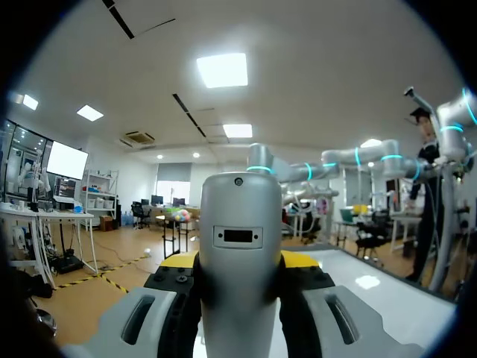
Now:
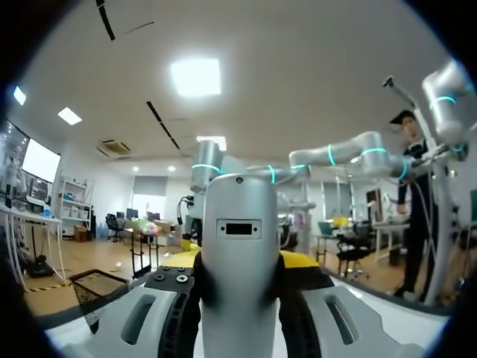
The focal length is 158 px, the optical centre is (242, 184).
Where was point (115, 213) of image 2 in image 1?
[140, 201]
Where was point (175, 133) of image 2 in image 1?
[201, 122]
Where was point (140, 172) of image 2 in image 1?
[164, 160]
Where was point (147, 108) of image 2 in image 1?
[173, 100]
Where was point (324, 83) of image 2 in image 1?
[347, 76]
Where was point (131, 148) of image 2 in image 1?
[156, 137]
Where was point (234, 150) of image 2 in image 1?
[261, 137]
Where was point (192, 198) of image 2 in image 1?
hidden
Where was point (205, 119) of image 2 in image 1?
[231, 109]
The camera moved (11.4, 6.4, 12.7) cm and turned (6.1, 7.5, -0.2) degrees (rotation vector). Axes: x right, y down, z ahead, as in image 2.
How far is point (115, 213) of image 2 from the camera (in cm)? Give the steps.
Match in image 1: (140, 201)
Lens distortion: too large to triangulate
Depth ≈ 411.9 cm
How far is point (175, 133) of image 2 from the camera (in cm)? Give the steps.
Match in image 1: (201, 122)
Lens distortion: too large to triangulate
Depth ≈ 293.4 cm
